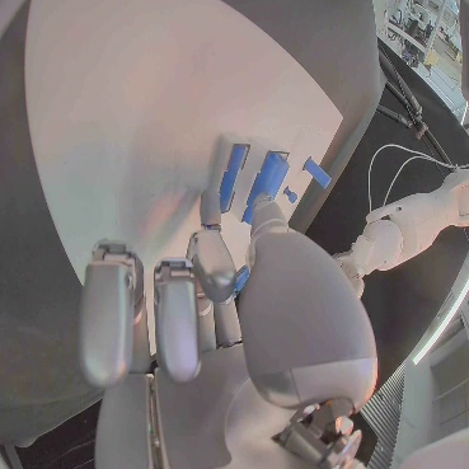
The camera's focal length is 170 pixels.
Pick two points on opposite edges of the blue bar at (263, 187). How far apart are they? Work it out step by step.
Actual size ≈ 2.3 cm
Edge pixels: (254, 183), (276, 193)
Size in pixels = sqrt((276 - 254)^2 + (193 - 183)^2) = 24 px
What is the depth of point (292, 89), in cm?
13.0
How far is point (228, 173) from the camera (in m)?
0.127
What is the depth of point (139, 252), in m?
0.120
